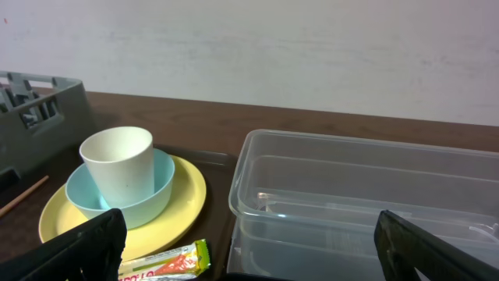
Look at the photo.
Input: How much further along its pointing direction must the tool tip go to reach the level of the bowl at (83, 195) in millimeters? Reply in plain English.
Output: Approx. 161 millimetres.
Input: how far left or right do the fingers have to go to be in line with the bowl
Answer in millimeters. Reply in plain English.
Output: About 188 millimetres to the left, I think.
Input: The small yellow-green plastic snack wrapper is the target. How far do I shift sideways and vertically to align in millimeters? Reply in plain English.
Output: I'd say 65 millimetres to the left and 137 millimetres down.
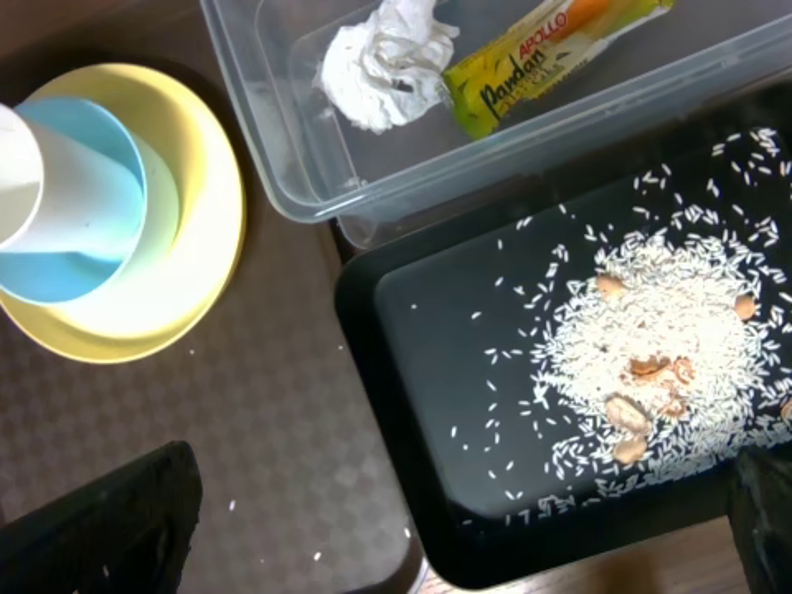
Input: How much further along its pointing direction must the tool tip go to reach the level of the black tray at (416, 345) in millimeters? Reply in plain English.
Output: Approx. 205 millimetres.
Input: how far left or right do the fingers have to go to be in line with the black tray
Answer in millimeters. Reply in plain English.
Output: About 25 millimetres to the left, I think.
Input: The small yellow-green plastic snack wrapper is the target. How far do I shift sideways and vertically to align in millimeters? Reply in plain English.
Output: I'd say 58 millimetres to the right and 81 millimetres up.
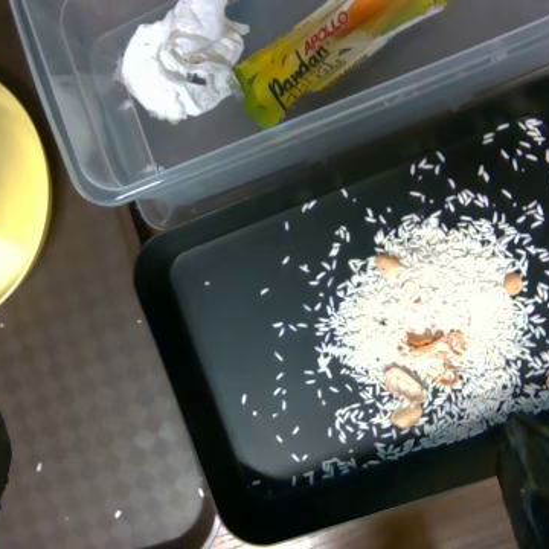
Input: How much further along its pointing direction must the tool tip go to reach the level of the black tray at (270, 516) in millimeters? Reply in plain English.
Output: Approx. 137 millimetres.
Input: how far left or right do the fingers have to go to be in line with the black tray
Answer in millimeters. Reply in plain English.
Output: About 13 millimetres to the right, I think.
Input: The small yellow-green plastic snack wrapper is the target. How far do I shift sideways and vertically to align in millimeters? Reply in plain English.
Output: I'd say 58 millimetres to the right and 81 millimetres up.
